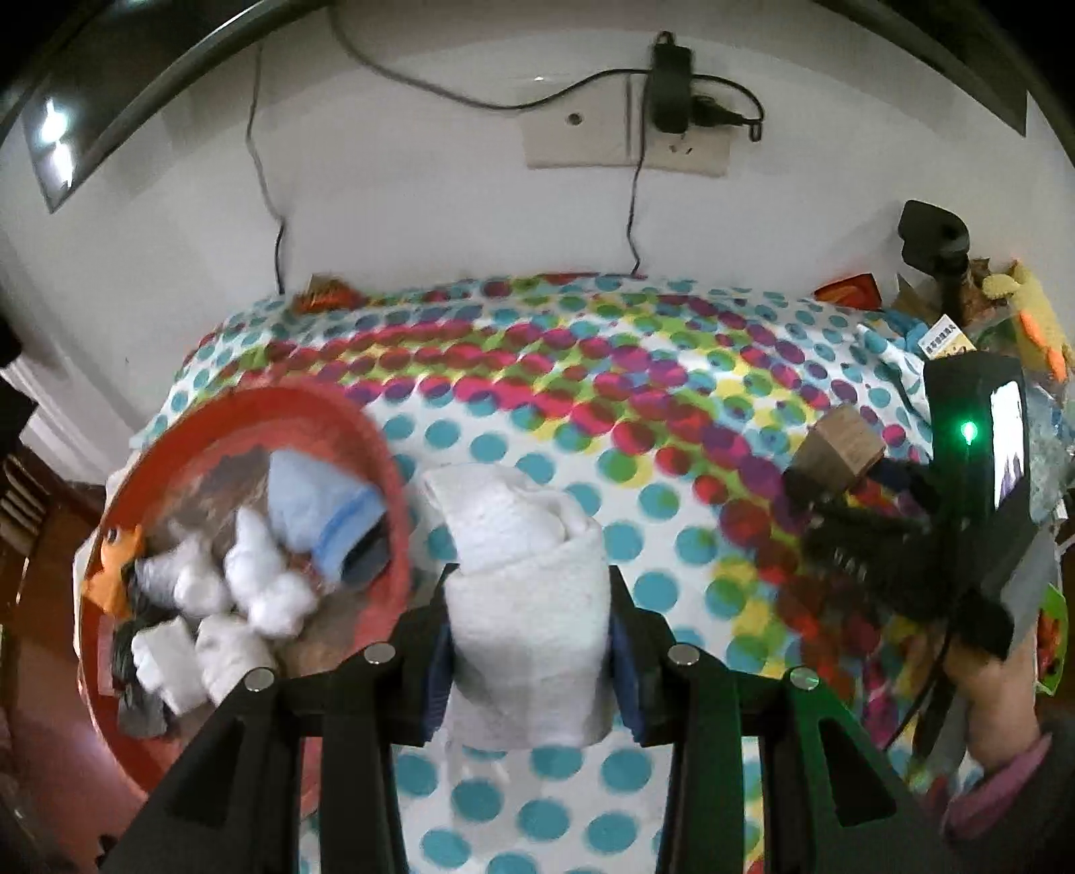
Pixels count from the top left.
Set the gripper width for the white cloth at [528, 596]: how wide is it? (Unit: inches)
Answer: 1.5
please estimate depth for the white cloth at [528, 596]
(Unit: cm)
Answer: 8.7
